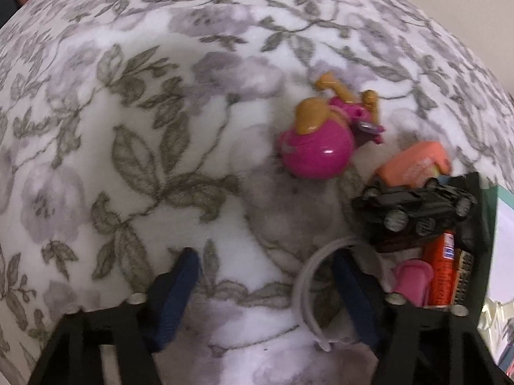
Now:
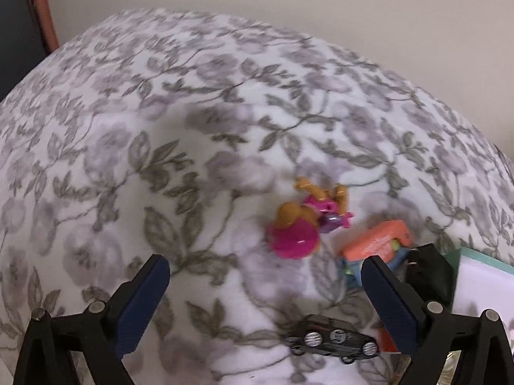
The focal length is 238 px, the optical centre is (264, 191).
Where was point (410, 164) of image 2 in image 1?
[434, 87]
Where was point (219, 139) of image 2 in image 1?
[210, 40]
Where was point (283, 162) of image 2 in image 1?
[292, 64]
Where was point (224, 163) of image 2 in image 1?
[217, 65]
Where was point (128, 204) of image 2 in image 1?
[94, 126]
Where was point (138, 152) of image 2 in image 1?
[109, 65]
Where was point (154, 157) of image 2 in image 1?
[128, 66]
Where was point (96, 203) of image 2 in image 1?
[56, 134]
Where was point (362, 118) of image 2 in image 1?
[379, 32]
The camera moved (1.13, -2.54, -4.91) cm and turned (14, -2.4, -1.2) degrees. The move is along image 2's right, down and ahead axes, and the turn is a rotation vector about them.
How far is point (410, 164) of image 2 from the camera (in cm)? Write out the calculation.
Same point in image 1: (434, 87)
Lens distortion: too large to triangulate
Estimated depth ≈ 23.8 cm
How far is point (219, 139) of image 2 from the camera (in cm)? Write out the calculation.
Same point in image 1: (210, 40)
Lens distortion: too large to triangulate
Estimated depth ≈ 22.8 cm
